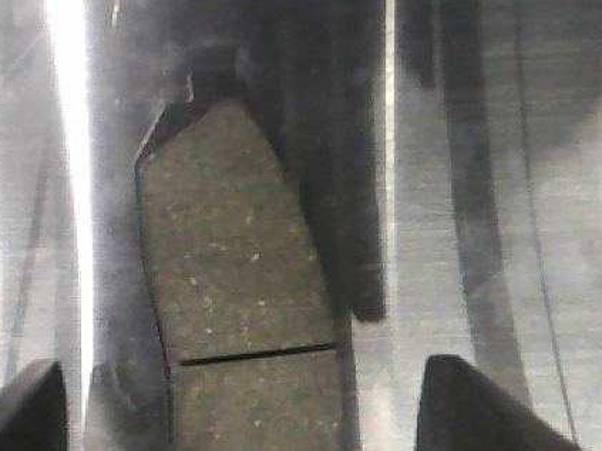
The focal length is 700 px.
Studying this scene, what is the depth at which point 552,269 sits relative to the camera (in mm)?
154

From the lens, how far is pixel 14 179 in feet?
0.46

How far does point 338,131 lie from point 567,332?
65mm

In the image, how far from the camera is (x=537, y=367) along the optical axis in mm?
154

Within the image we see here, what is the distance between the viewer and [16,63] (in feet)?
0.46

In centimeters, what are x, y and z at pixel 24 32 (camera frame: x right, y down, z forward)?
(-5.6, -4.0, 14.0)

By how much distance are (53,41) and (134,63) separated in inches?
0.67

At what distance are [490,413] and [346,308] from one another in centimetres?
5.5

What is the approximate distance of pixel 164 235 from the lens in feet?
0.45

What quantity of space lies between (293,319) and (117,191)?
0.04m

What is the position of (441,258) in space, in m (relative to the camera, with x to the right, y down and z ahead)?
(0.030, 0.007, 0.151)

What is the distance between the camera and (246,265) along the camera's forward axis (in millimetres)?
137

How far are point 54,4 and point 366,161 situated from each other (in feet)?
0.23

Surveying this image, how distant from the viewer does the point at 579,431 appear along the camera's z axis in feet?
0.51

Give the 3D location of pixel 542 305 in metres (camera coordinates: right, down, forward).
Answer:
(0.051, 0.017, 0.154)

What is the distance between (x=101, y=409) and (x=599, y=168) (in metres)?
0.12

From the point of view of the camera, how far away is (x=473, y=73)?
5.92 inches

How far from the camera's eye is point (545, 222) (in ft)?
0.50
